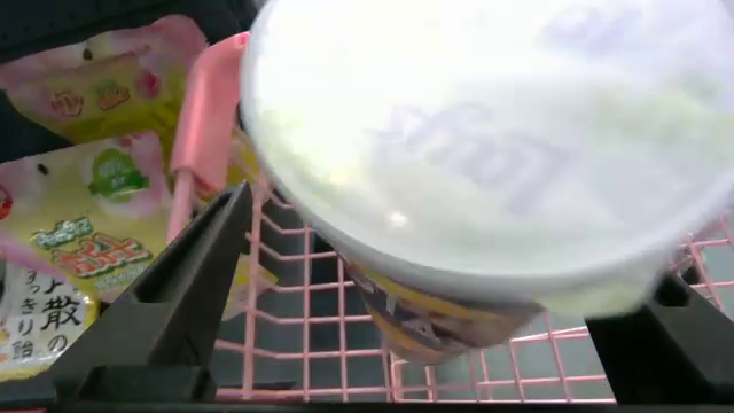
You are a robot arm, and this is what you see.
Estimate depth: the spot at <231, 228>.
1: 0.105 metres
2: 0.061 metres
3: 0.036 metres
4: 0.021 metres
1
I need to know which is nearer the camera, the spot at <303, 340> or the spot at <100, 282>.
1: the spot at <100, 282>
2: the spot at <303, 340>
1
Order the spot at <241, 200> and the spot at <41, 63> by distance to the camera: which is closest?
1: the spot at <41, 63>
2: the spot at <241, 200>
2
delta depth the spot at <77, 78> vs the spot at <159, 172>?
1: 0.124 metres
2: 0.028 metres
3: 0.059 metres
3
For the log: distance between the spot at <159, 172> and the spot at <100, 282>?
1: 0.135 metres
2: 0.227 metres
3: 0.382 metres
1
